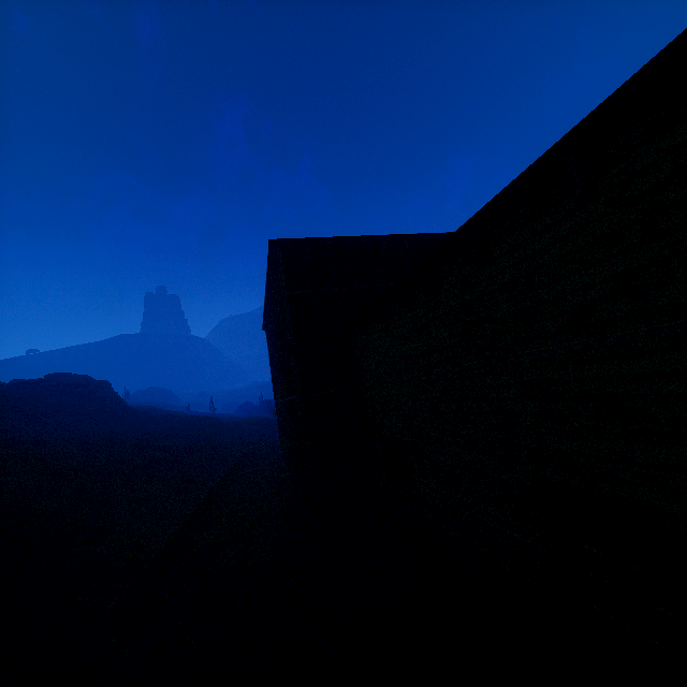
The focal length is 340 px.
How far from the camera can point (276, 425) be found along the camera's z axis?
54375 millimetres

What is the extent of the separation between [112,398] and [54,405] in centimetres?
1268

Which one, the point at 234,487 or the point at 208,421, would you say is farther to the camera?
the point at 208,421

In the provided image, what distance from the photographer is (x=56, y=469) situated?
63.2 feet

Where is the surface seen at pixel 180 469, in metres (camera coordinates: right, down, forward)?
(-12.24, 9.50, 25.86)

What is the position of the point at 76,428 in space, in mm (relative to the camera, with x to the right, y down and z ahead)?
(-29801, 9534, 38375)

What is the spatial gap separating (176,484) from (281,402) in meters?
9.39

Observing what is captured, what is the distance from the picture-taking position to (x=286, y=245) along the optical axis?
13641mm

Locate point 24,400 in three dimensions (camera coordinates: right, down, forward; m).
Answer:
(-34.81, 6.26, 37.44)

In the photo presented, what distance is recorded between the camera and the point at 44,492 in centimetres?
1560

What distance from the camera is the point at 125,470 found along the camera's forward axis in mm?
22375

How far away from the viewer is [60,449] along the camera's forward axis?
25391 mm

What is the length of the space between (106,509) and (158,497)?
10.9 ft

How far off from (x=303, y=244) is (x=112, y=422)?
43.0 metres

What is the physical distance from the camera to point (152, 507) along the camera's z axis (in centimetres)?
1847

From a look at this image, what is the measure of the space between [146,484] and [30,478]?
6.15 meters

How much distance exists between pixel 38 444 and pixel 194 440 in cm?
1641

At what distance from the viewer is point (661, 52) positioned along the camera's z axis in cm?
268

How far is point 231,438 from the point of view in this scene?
40.8 m
